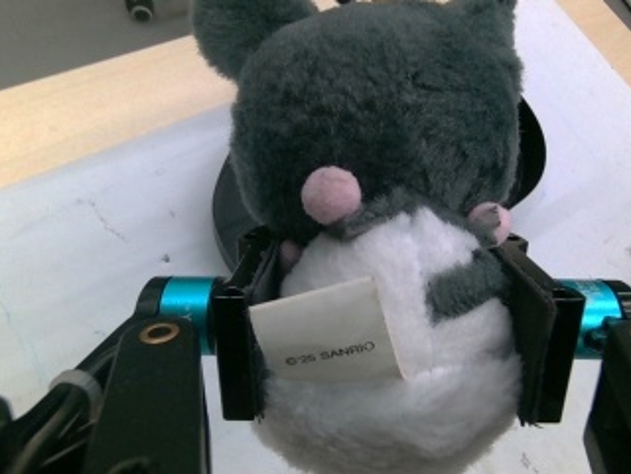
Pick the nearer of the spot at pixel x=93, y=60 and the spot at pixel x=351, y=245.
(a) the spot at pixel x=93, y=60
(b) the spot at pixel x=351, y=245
b

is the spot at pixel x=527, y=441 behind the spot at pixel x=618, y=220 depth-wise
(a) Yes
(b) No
b

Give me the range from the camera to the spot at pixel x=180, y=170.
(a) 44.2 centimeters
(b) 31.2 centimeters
b

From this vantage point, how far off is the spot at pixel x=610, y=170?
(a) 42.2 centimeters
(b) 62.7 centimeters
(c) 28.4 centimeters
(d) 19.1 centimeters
a

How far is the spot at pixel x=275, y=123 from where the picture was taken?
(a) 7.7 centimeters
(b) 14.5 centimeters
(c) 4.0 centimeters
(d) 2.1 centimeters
a

